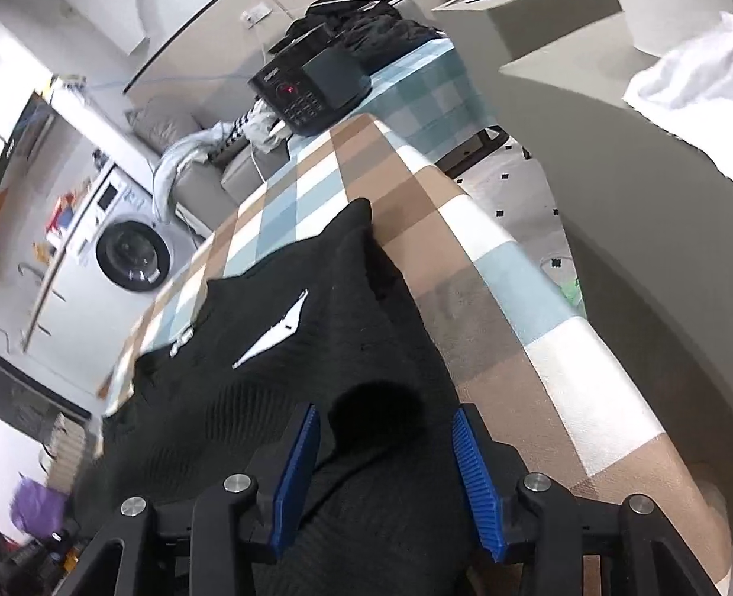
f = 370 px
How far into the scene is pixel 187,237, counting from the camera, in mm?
The camera is 2004 mm from pixel 187,237.
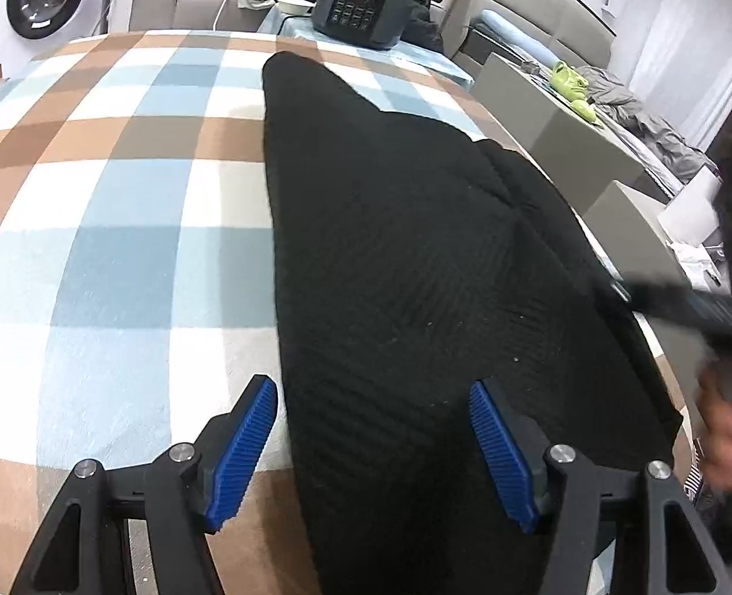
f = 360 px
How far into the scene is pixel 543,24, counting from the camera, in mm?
The camera is 2181 mm from pixel 543,24.
